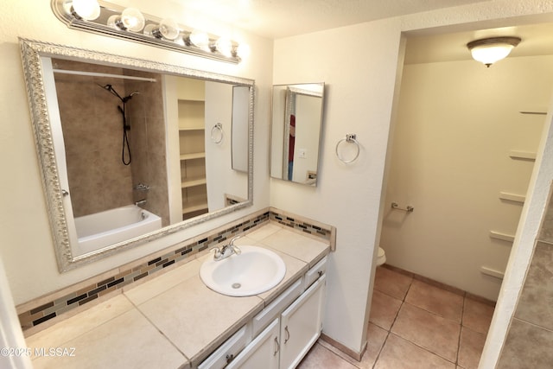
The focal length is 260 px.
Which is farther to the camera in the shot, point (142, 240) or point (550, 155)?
point (142, 240)

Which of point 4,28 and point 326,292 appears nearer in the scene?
point 4,28

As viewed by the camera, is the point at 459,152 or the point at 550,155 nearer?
the point at 550,155

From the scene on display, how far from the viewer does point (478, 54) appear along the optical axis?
1663 mm

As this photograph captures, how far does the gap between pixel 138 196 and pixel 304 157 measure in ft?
3.44

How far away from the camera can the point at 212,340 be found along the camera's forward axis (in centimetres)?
100

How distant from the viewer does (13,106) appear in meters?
0.87

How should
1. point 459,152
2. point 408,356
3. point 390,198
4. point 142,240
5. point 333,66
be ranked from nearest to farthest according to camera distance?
point 142,240
point 333,66
point 408,356
point 459,152
point 390,198

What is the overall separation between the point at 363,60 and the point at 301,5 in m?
0.47

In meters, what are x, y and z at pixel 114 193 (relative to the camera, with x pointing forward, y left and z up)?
(1.27, 0.80, -0.04)

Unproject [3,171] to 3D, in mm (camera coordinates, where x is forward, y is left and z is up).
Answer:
(875, 927, 44)

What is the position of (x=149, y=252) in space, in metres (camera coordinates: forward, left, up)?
(1.33, 0.66, -0.35)

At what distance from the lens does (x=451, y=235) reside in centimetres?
248

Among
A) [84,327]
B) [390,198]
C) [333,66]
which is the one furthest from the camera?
[390,198]

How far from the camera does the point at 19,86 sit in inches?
34.3

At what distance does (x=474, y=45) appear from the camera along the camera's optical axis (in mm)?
1639

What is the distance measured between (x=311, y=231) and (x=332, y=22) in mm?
1322

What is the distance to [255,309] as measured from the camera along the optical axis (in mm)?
1179

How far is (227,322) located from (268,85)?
1495 mm

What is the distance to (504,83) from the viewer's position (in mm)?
2057

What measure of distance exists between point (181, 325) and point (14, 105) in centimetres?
100

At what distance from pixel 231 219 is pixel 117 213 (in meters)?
0.70

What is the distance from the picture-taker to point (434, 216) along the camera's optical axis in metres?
2.55
